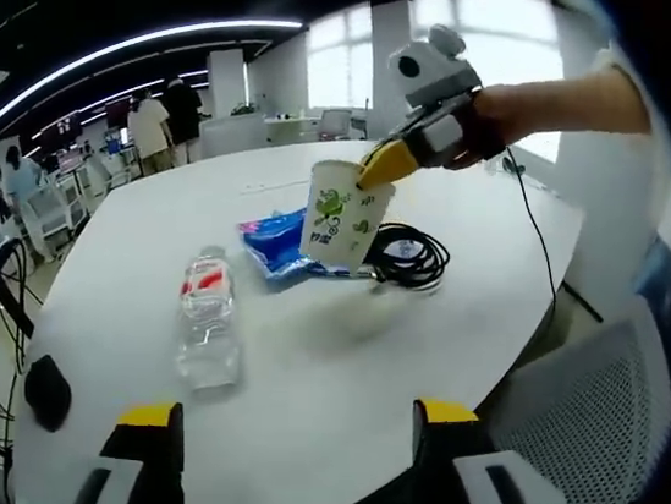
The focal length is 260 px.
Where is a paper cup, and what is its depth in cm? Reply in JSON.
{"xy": [344, 217], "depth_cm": 18.8}
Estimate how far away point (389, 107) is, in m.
2.388
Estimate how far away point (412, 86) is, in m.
1.959
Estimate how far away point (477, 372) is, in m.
0.193
